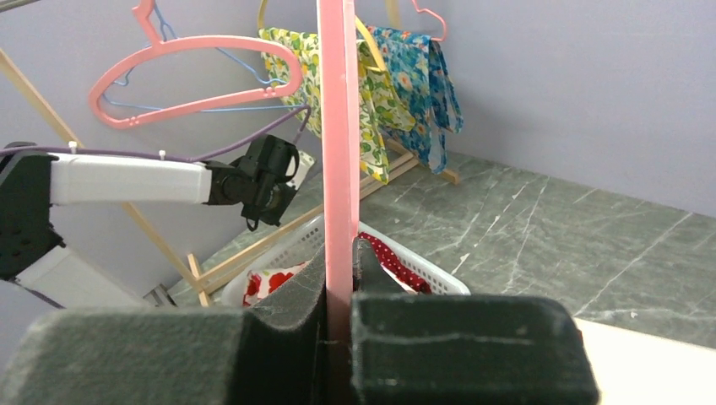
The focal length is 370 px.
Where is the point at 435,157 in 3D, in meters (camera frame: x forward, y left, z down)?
(0.737, -0.142, -0.087)

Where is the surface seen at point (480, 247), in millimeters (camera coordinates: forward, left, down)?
(690, -218, 88)

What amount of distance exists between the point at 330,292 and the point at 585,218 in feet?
2.37

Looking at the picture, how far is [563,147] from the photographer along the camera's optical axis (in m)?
0.73

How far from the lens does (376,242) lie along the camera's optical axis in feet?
1.96

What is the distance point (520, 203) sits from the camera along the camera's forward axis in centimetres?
74.6

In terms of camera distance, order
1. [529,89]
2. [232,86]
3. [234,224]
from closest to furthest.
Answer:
[529,89] < [232,86] < [234,224]

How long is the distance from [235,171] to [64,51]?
377 mm

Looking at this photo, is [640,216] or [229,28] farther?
[229,28]

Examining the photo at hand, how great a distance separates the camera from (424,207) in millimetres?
815

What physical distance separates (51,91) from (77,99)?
0.04 meters

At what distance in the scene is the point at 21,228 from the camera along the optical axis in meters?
0.37

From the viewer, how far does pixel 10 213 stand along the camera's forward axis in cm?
35.6

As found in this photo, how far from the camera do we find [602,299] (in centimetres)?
55.4

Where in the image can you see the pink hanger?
(338, 126)

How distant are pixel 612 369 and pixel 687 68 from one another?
498 mm

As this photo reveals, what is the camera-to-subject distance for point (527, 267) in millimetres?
631

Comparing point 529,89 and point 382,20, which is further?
point 382,20
